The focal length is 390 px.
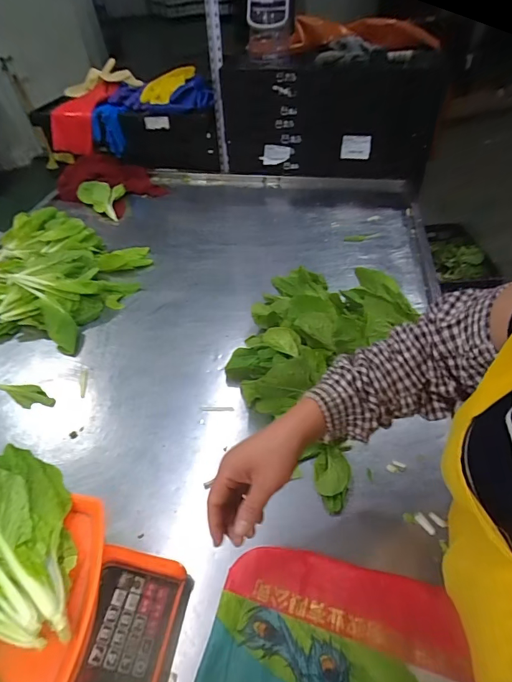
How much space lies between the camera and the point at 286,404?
62.8 cm

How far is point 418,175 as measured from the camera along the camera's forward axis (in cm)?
108.5

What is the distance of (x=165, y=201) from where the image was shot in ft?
4.028

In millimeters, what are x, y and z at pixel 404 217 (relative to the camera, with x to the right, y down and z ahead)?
(390, -325, 1012)

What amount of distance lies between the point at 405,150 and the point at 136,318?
849 mm

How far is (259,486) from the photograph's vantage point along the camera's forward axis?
0.373m

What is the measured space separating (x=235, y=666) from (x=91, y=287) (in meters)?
0.715

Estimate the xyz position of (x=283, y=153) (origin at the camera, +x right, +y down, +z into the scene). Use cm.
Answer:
(8.1, -56.2, 115.2)

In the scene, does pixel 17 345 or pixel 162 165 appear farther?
pixel 162 165

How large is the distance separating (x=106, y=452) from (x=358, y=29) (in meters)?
1.230

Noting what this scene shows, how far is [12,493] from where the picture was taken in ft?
1.347

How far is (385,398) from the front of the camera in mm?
406

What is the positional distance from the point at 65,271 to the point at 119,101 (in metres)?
0.868

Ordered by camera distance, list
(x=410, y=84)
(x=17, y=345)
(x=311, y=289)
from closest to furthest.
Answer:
1. (x=311, y=289)
2. (x=17, y=345)
3. (x=410, y=84)

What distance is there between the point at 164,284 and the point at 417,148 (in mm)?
778

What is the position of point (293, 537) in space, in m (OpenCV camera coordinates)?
(0.052, 0.275, 0.537)

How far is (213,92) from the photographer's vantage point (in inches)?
46.07

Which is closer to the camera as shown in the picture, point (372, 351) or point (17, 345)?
point (372, 351)

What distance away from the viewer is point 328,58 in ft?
3.287

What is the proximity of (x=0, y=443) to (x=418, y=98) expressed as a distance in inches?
48.27

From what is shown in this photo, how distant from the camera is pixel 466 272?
174.9 cm

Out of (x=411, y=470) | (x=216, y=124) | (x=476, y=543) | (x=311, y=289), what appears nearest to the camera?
(x=476, y=543)

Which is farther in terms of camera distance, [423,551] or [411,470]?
[411,470]
